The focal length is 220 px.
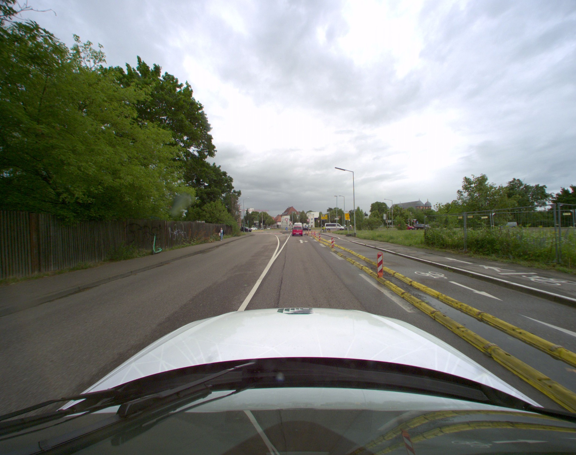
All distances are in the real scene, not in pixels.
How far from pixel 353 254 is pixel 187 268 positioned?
783 cm

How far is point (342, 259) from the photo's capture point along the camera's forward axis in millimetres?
9893

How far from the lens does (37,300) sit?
183 inches

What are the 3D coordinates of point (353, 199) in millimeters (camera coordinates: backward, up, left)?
(-27527, 3370, -7899)

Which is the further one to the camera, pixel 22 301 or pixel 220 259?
pixel 220 259

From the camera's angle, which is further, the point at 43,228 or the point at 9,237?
the point at 43,228

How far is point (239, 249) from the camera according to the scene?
632 inches

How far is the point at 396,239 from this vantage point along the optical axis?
1760 centimetres

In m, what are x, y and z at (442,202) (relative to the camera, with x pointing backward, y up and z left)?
(-13.04, 1.43, -9.12)

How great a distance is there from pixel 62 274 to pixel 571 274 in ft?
49.6

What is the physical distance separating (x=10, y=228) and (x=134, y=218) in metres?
5.69

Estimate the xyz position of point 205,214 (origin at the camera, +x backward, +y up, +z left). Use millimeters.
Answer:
(-35871, 1851, 14426)

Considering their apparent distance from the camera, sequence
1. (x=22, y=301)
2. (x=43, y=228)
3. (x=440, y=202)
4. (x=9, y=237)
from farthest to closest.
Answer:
(x=440, y=202), (x=43, y=228), (x=9, y=237), (x=22, y=301)

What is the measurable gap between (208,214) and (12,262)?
30.7 meters

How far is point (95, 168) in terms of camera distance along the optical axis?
6.16m

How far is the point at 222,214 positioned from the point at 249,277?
1289 inches

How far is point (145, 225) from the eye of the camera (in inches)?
502

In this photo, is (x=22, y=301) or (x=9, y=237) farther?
(x=9, y=237)

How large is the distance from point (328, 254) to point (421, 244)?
22.4 feet

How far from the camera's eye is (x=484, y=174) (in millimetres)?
16815

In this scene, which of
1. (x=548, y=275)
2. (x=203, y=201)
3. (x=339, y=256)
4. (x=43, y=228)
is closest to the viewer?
(x=548, y=275)

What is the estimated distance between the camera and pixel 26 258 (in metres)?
6.69

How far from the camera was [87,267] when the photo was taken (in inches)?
324
